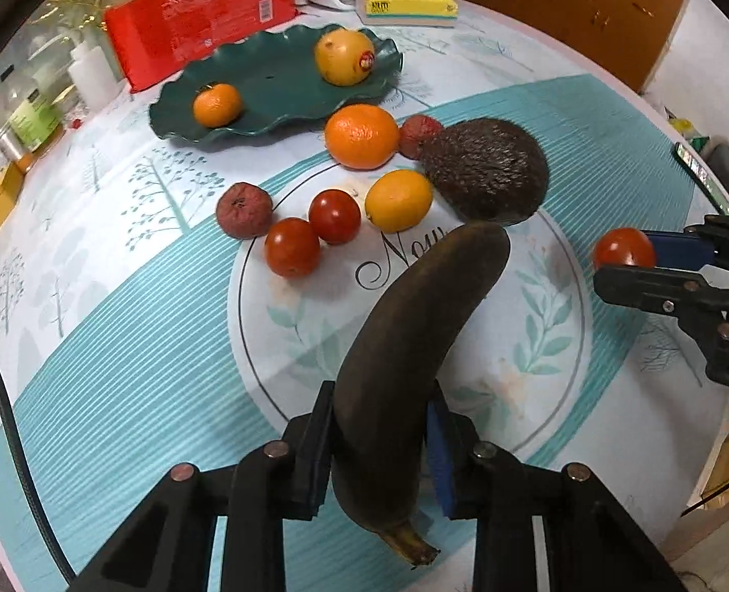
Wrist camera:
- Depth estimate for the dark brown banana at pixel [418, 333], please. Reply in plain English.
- I'd say 10.1 centimetres.
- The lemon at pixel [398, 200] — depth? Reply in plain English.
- I'd estimate 14.8 centimetres.
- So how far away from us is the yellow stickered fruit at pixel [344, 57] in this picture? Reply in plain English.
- 20.2 centimetres or so.
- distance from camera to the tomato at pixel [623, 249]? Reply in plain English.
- Around 10.6 centimetres.
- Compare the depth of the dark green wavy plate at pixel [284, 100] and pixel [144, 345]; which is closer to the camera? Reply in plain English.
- Pixel [144, 345] is closer to the camera.
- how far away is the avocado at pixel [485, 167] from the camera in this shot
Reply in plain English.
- It's about 13.0 centimetres away.
